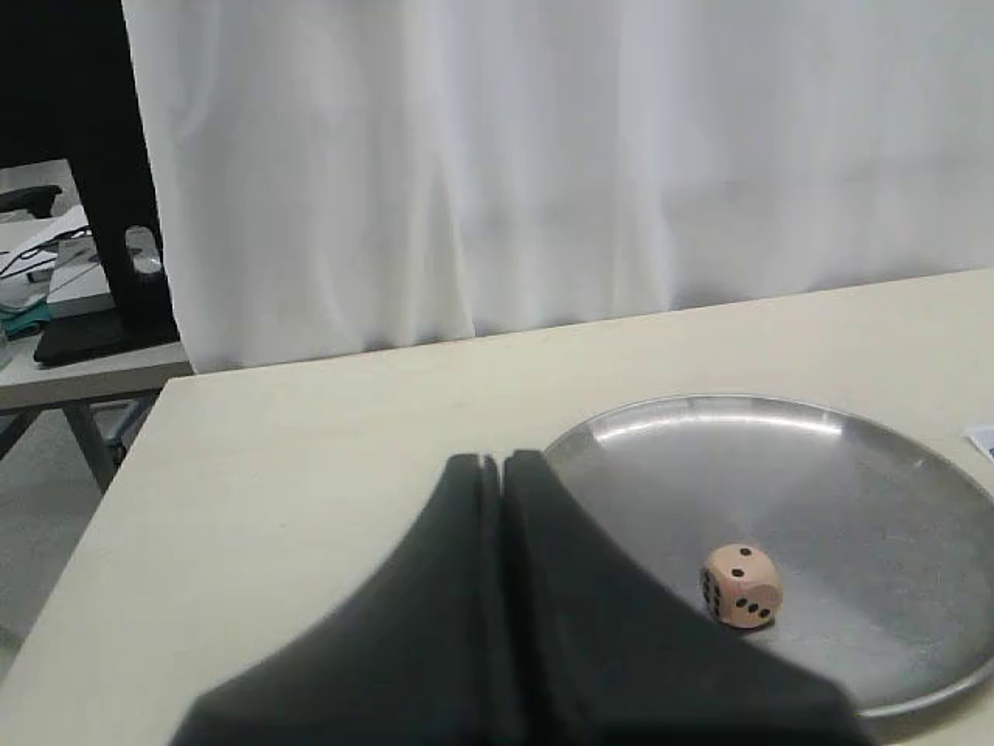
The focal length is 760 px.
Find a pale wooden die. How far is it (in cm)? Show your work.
Location: (741, 585)
Endpoints: (702, 587), (781, 587)
Apparent size = 781 - 702 = 79 px
Physical size: about 3.6 cm
Depth = focal length * physical size / apparent size = 760 * 3.6 / 79 = 34.6 cm
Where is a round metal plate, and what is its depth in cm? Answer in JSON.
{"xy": [872, 496], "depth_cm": 44.8}
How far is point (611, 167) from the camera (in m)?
0.65
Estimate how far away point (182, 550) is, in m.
0.46
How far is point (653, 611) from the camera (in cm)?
7.3
